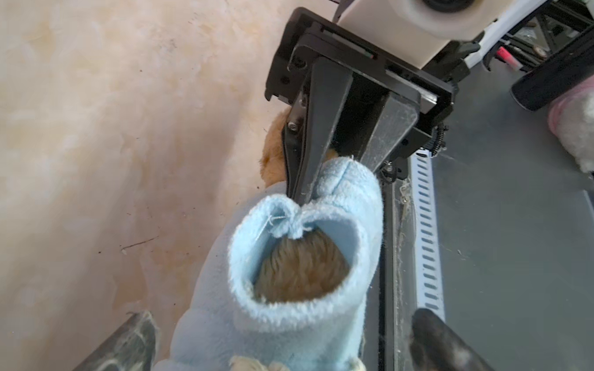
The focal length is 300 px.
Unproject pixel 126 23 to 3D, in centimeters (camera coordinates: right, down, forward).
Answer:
(-24.1, -21.4, 38.7)

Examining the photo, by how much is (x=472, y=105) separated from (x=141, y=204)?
0.590m

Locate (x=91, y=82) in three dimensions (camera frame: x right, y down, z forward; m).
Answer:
(-0.251, -0.118, 0.338)

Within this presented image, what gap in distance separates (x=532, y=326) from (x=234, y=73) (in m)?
0.511

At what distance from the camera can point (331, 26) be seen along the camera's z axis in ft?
0.499

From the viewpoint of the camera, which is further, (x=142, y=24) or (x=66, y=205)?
(x=142, y=24)

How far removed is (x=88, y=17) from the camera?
0.369m

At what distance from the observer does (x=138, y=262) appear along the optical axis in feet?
0.943

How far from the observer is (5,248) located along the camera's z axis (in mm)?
254

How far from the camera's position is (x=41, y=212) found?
0.895 feet

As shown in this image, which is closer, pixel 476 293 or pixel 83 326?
pixel 83 326

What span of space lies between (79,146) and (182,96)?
0.129 metres

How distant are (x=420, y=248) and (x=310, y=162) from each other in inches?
12.67

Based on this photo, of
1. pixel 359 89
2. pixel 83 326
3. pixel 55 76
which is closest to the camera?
pixel 359 89

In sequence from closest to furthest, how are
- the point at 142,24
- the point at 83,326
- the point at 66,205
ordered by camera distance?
the point at 83,326 → the point at 66,205 → the point at 142,24

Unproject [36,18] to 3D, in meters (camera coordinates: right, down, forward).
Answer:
(-0.334, -0.199, 0.343)

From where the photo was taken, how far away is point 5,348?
233 millimetres

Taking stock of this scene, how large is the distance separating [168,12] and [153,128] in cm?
19.8

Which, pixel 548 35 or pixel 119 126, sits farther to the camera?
pixel 548 35

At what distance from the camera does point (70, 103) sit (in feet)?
1.050

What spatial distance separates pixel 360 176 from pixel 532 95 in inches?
26.76

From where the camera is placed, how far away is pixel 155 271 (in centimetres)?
29.0

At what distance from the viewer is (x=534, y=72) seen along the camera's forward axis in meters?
0.615
